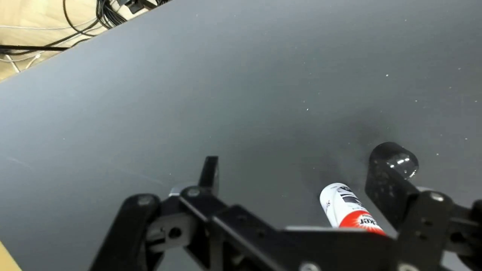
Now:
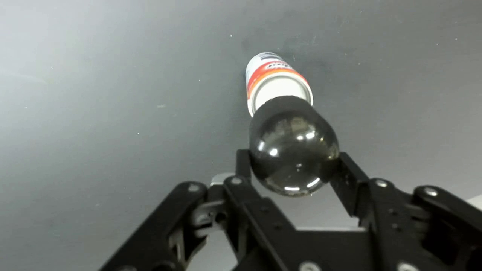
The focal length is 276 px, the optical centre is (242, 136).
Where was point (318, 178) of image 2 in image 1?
moved
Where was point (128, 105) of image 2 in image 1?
hidden
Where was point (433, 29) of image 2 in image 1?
[468, 180]
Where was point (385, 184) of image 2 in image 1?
on the gripper
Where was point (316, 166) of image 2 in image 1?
moved
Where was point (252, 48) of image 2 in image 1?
[328, 178]
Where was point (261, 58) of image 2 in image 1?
[339, 193]
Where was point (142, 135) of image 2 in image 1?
hidden
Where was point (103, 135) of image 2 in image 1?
hidden
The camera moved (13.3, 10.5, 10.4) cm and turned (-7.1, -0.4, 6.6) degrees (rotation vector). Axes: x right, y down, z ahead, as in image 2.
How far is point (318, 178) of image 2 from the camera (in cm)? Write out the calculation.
Match in image 1: it moved, so can't triangulate
Depth ≈ 14.8 cm
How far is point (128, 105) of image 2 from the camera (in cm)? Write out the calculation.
Match in image 1: hidden, so can't triangulate
Depth ≈ 36.9 cm
